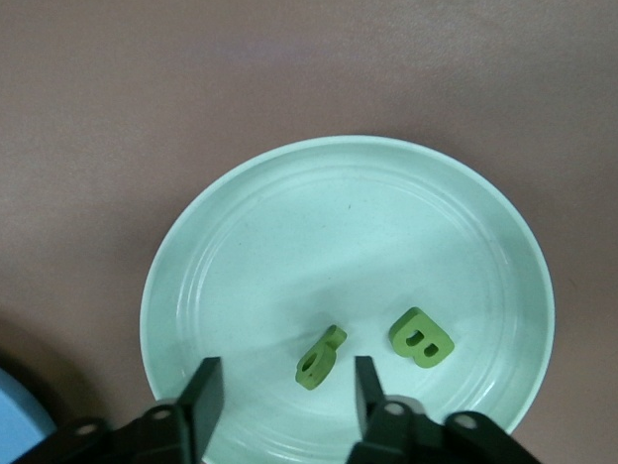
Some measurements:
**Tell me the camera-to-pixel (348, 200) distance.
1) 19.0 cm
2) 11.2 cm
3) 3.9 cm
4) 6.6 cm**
1

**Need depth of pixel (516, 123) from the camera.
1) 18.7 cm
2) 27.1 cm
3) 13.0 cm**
1

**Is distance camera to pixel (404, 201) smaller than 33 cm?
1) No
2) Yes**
2

